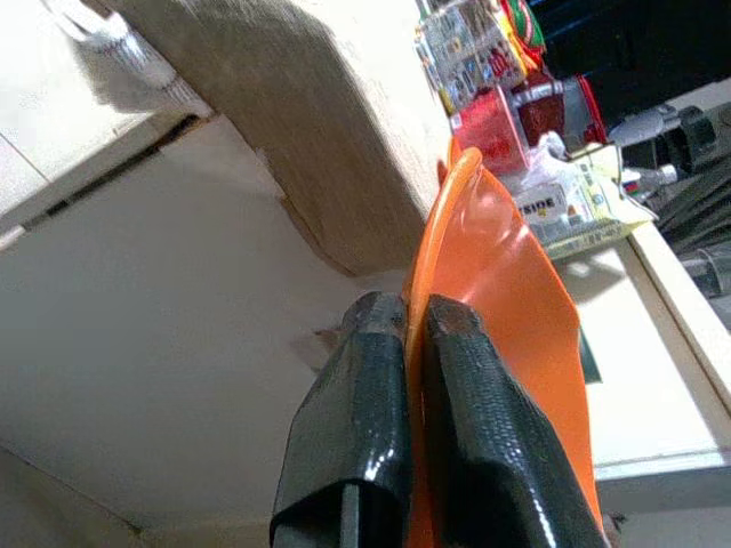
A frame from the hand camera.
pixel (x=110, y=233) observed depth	43.3 cm.
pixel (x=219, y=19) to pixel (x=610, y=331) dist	69.9 cm.
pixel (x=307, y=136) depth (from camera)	31.6 cm.
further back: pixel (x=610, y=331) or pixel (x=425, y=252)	Pixel (x=610, y=331).
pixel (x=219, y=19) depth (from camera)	27.0 cm.
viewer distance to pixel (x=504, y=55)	68.3 cm.
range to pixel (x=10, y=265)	48.7 cm.
